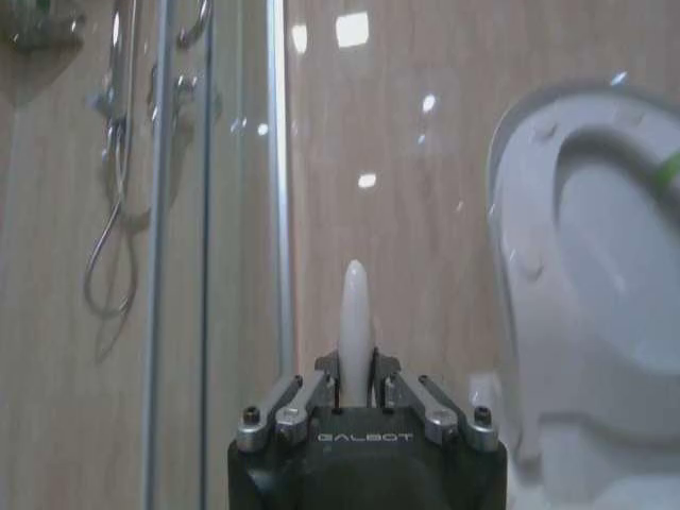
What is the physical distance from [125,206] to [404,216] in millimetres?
778

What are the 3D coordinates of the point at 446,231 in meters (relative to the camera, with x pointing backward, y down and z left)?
(-0.857, -0.052, -0.260)

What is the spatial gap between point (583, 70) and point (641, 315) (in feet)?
1.959

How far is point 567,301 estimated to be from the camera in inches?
17.83

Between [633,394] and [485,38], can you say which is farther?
[485,38]

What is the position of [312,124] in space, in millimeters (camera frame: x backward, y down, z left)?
(-952, -278, 82)

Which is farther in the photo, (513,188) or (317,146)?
(317,146)

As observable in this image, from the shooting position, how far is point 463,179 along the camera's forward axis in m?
0.878

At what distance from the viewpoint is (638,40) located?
0.874 m

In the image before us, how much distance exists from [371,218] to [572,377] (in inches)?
21.03

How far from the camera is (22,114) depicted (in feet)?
3.527

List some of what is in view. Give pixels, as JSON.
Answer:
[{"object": "handle", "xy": [353, 307]}]

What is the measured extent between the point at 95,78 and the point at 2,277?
51.4cm

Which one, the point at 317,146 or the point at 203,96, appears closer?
the point at 203,96

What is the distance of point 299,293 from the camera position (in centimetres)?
86.7

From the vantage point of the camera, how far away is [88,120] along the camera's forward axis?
1041 millimetres

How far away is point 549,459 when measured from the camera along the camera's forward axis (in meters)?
0.435

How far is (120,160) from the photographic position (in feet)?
3.233
